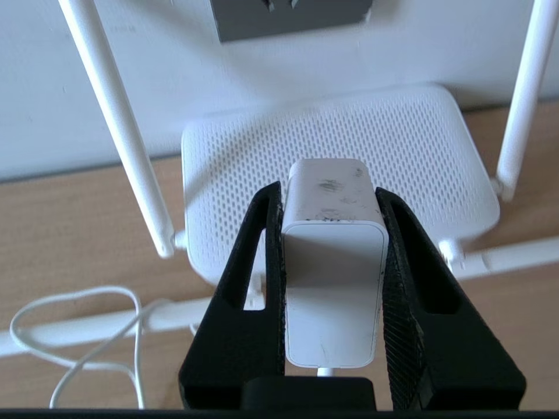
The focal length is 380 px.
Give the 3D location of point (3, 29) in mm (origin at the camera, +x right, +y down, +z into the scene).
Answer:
(-134, -87, 191)

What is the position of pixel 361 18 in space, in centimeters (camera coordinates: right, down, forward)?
(4.5, -10.4, 20.5)

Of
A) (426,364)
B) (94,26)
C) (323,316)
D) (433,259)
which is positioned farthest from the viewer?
(94,26)

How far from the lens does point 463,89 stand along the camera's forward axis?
263mm

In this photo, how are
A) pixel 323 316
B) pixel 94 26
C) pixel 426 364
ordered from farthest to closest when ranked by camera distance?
pixel 94 26 → pixel 323 316 → pixel 426 364

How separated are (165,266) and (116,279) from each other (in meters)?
0.032

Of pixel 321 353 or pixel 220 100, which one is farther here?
pixel 220 100

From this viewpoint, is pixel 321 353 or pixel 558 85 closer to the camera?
pixel 321 353

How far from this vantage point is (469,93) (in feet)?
0.876

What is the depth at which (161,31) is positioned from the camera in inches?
7.87

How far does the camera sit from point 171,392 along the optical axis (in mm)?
227

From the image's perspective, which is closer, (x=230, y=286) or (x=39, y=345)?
(x=230, y=286)

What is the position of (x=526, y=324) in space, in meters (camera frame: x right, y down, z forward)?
(0.152, 0.071, 0.225)

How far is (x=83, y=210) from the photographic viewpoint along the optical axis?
0.273m

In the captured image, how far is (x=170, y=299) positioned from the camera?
9.54 inches

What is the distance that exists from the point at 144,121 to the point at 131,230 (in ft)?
0.244

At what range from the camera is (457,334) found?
7.4 cm

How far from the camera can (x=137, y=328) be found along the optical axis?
0.218 meters

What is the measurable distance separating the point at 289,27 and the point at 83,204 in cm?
18.6

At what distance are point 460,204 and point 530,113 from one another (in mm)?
70

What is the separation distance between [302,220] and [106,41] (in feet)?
0.478

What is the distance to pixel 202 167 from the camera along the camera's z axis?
9.26 inches

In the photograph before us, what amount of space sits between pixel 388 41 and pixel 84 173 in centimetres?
22.7
